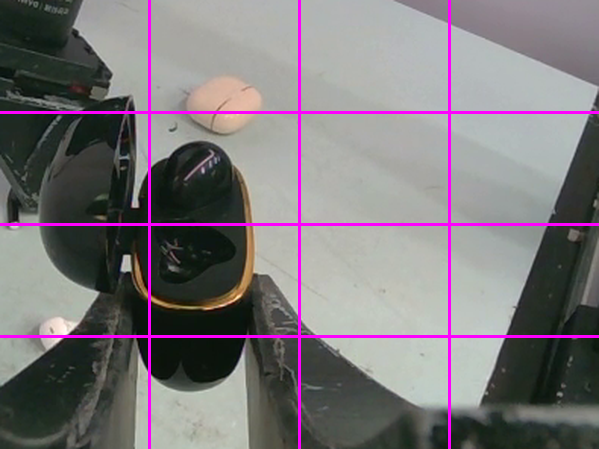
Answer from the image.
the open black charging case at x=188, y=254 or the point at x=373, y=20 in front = the open black charging case at x=188, y=254
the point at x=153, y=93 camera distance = 47.7 cm
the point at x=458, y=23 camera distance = 74.2 cm
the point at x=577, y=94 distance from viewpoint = 65.1 cm
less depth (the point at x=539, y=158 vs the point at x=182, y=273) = the point at x=182, y=273
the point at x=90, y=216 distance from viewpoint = 10.7 cm
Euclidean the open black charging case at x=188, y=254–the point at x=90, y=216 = 2.0 cm
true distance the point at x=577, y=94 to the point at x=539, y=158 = 14.4 cm
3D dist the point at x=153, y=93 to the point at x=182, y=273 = 38.8 cm
